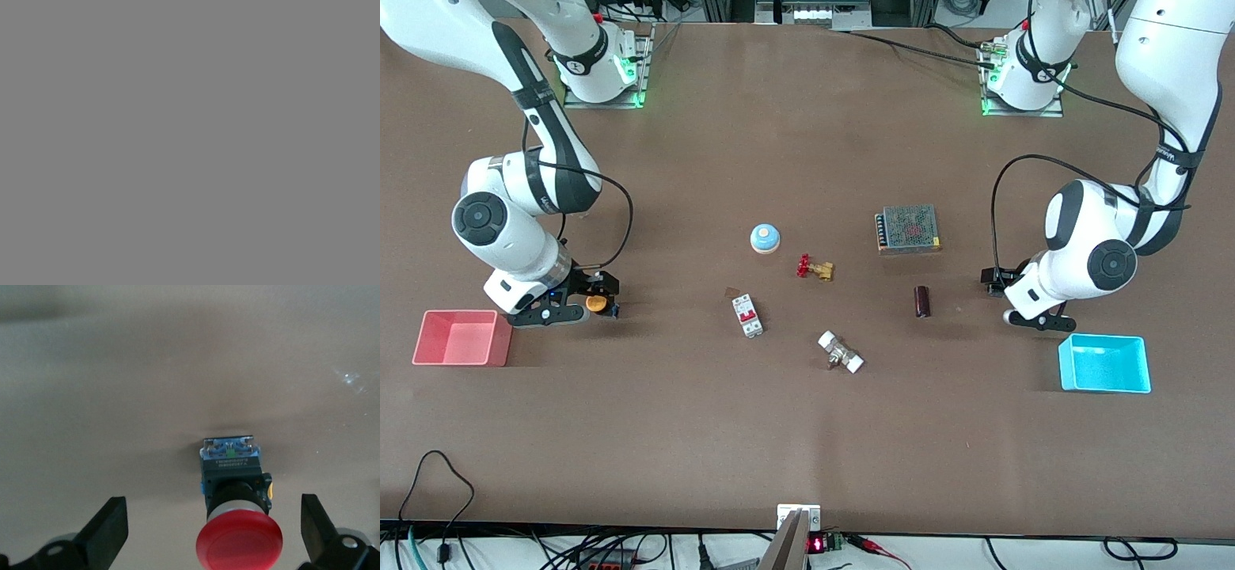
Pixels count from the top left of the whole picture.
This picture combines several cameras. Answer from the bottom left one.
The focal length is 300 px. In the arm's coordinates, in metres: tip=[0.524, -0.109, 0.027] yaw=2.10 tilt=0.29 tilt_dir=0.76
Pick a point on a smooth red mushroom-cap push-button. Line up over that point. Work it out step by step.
Smooth red mushroom-cap push-button: at (238, 547)
Spot straight below the gripper: (215, 501)
Gap right in the picture ≈ 0.010 m
Gap up in the picture ≈ 0.009 m, ignoring height (the point only appears below the landing spot because of the viewpoint)
Picture right, in the arm's axes = (cos(yaw), sin(yaw)) = (cos(2.10), sin(2.10)) = (-0.505, 0.863)
Picture up, in the arm's axes = (-sin(yaw), cos(yaw)) = (-0.863, -0.505)
Move = gap right × picture right + gap up × picture up = 0.010 × (-0.505, 0.863) + 0.009 × (-0.863, -0.505) = (-0.013, 0.004) m
Target = tip + move = (0.524, -0.109) + (-0.013, 0.004) = (0.511, -0.105) m
Length of the move = √((-0.013)² + 0.004²) = 0.014 m
Lined up to begin with (within 0.02 m)? 0.014 < 0.02, so yes
